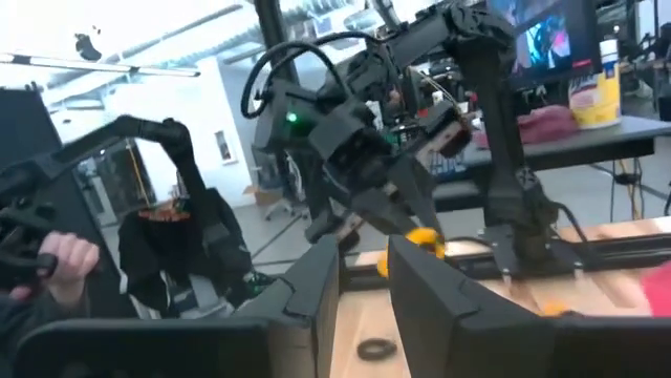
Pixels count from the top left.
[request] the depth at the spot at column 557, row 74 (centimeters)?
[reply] 86.8 centimeters
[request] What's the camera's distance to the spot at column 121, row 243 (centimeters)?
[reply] 158.8 centimeters
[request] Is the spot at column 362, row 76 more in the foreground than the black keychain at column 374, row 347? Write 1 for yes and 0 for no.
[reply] 1
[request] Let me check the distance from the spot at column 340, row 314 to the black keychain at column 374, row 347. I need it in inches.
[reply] 4.7 inches
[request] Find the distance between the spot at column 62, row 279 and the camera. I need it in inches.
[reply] 19.7 inches
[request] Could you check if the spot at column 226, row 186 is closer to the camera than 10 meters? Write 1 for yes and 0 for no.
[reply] 1
